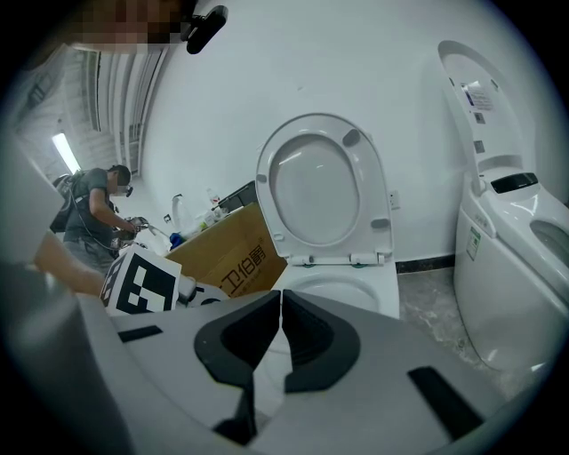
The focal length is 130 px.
Q: what depth is the toilet at (x=356, y=289) at
A: 353 millimetres.
Q: How long would a straight line from point (x=348, y=218) to the toilet at (x=356, y=289) be?
A: 217 millimetres.
Q: Give an estimate of the distance between point (x=244, y=107) and point (x=341, y=123).
A: 668 millimetres.
Q: How far is point (x=249, y=253) located from point (x=299, y=211)?
A: 338 millimetres.
Q: Please tell me the depth of point (x=348, y=218) as seen from the camera.
A: 325 millimetres.
Q: Length of the straight line joining point (x=338, y=194) and point (x=285, y=261)?
A: 563 millimetres.
